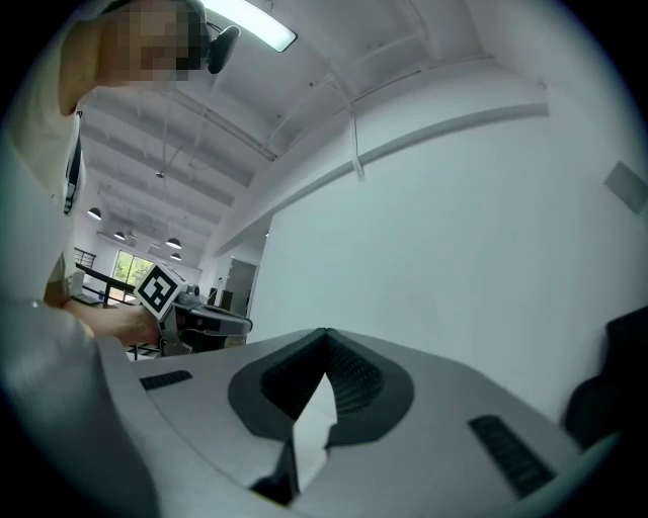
What depth would a depth sensor at the camera report for the spot at pixel (270, 217)? Reply in plain English.
Answer: The camera is separated from the spot at pixel (270, 217) by 1.59 meters.
what depth is the spot at pixel (349, 171) at
Reply in plain English.
Answer: The z-distance from the camera to the spot at pixel (349, 171) is 0.91 meters.
I'd like to know how much farther the spot at pixel (217, 192) is than the spot at pixel (415, 152) from where the camera is. Reply in plain English.
Answer: The camera's distance to the spot at pixel (217, 192) is greater than its distance to the spot at pixel (415, 152) by 2.54 meters.
Looking at this photo, what's the depth of the spot at pixel (224, 207)? Reply in plain English.
Answer: The spot at pixel (224, 207) has a depth from the camera of 3.59 meters.
How far is the spot at pixel (182, 258) located from the spot at pixel (270, 217)? Reply in plain English.
Answer: As the crow flies, the spot at pixel (182, 258) to the spot at pixel (270, 217) is 5.60 meters.
Would you say the spot at pixel (366, 203) or the spot at pixel (182, 258) is farther from the camera? Reply in plain English.
Answer: Seen from the camera, of the spot at pixel (366, 203) and the spot at pixel (182, 258) the further one is the spot at pixel (182, 258).
What is the distance between the spot at pixel (349, 171) and the spot at pixel (366, 203), measured point to point? Reply in plain English.
Answer: The spot at pixel (349, 171) and the spot at pixel (366, 203) sit about 0.34 meters from each other.
Work out how far the spot at pixel (224, 207) is from the spot at pixel (415, 152). Reply in plain English.
Answer: The actual distance between the spot at pixel (224, 207) and the spot at pixel (415, 152) is close to 4.42 meters.
